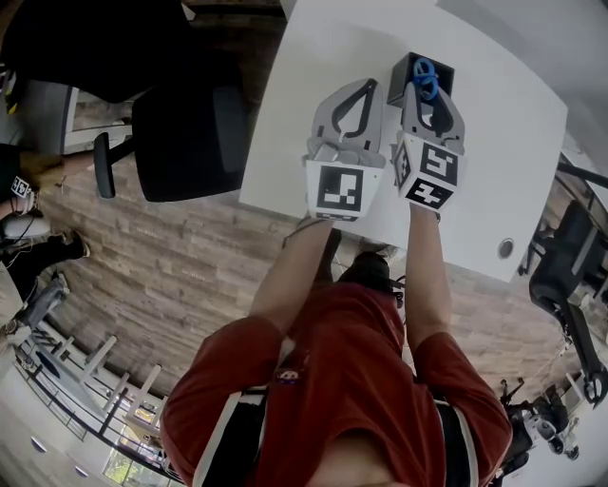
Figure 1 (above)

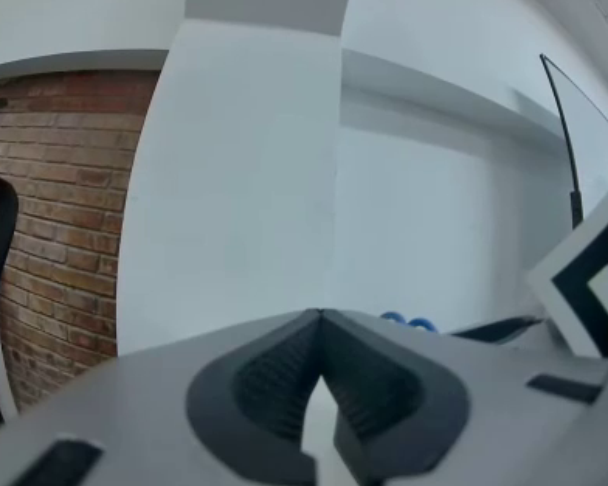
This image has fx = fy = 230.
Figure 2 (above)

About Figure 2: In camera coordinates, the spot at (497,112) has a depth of 611 mm.
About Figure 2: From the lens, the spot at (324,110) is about 436 mm away.
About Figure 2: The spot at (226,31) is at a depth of 397 mm.
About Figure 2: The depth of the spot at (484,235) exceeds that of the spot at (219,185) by 316 mm.
